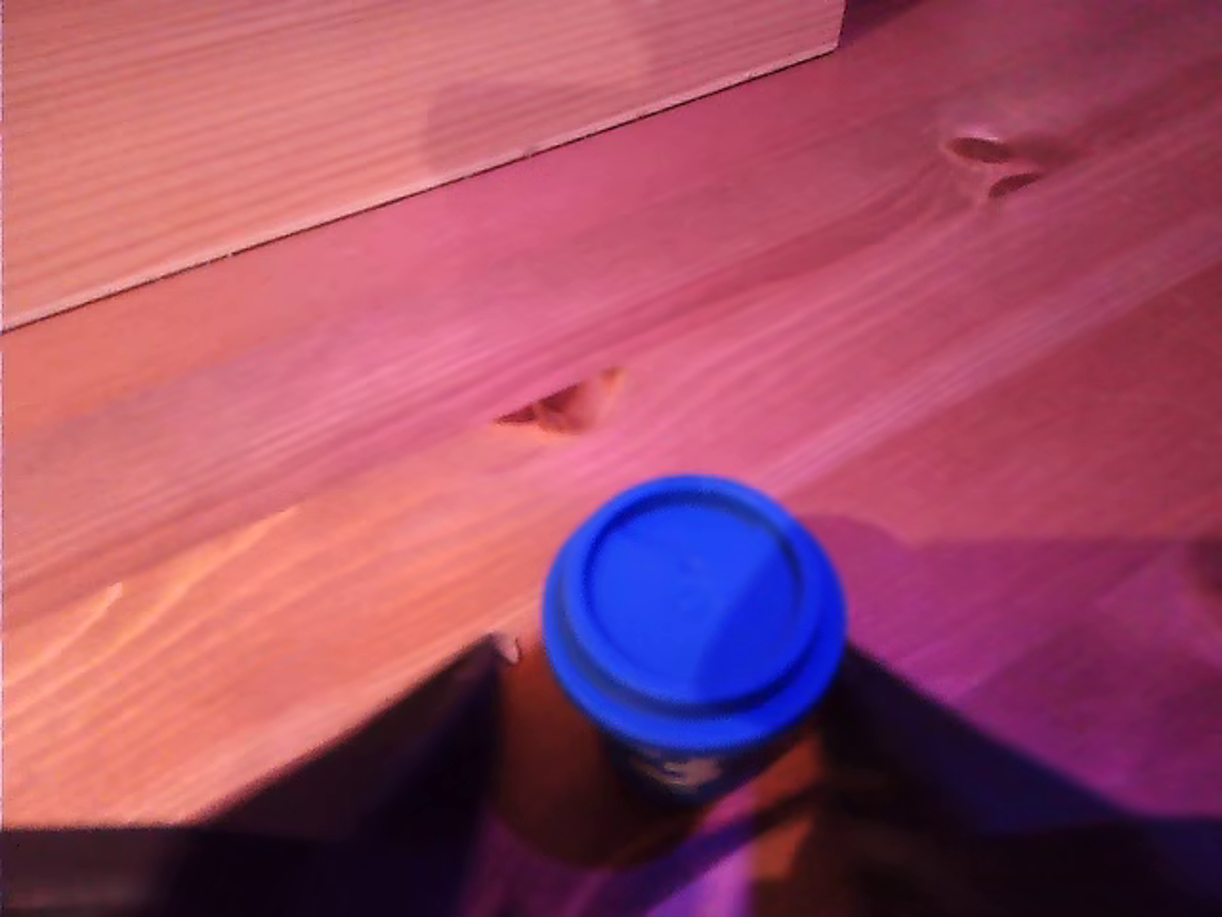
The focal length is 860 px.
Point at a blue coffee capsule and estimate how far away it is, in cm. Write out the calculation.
Pixel: (690, 619)
Opposite edges: (602, 506), (785, 741)
Size in pixels = √((785 − 602)² + (741 − 506)²) = 298 px
Actual size ≈ 3.3 cm
Depth = focal length × actual size ÷ size in pixels = 860 × 3.3 ÷ 298 = 9.5 cm
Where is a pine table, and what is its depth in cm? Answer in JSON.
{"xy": [993, 325], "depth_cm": 18.4}
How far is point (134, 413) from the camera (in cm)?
17.1
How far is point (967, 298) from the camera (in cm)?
19.0
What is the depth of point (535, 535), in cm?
15.1
